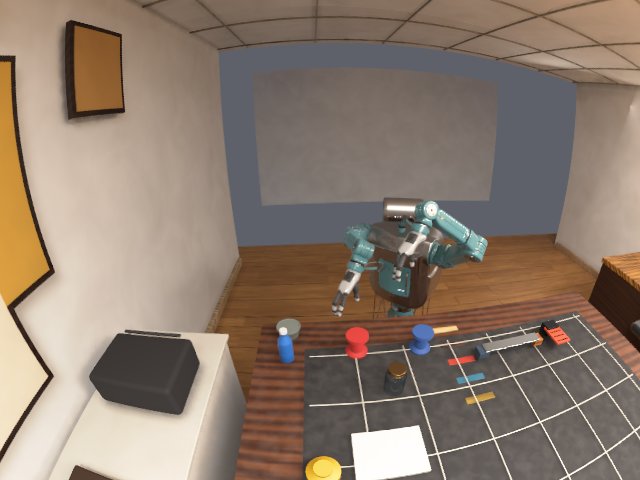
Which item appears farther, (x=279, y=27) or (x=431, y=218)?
(x=279, y=27)

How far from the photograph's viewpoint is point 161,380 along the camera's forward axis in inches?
32.52

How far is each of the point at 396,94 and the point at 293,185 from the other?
8.819 ft

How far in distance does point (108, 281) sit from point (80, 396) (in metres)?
0.564

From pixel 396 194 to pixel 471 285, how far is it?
3.211m

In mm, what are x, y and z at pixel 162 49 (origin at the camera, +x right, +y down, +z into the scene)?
(-1076, -1301, 1544)

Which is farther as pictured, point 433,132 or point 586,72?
point 433,132

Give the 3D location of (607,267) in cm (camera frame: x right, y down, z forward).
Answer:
(255.6, 24.4, 175.9)

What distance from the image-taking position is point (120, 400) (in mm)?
825

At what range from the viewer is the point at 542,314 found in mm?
1219

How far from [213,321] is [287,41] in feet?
9.511

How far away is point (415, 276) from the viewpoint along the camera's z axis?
57.19 inches

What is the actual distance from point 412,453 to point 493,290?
2.736 m

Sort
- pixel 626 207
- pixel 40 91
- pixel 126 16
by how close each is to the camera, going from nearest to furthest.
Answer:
pixel 40 91 < pixel 126 16 < pixel 626 207

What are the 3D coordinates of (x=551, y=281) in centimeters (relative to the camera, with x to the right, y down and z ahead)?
(288.2, 51.7, 290.1)

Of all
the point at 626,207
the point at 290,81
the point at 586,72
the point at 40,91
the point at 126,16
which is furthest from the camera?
the point at 290,81

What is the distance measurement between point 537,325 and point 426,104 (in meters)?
5.118

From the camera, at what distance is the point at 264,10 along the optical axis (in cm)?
170.2

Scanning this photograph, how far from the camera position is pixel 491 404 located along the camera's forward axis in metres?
0.819

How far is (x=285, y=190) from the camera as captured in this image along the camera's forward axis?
5798 millimetres

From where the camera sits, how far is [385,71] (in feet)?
15.986

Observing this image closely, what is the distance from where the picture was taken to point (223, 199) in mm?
3124

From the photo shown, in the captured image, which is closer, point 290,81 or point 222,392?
point 222,392
